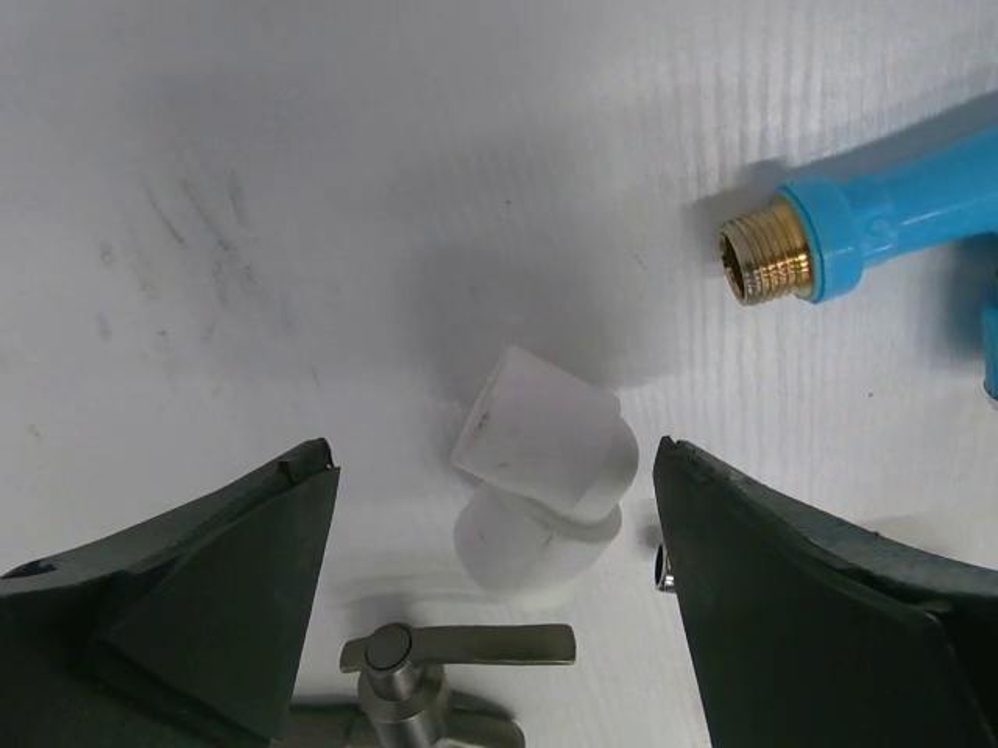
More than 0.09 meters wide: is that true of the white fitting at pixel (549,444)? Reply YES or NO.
NO
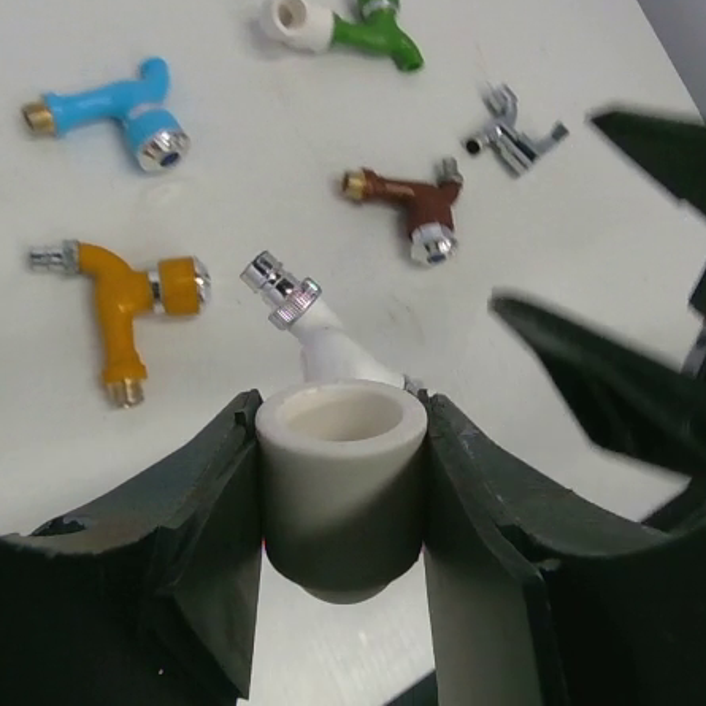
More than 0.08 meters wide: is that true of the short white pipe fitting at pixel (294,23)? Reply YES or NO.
NO
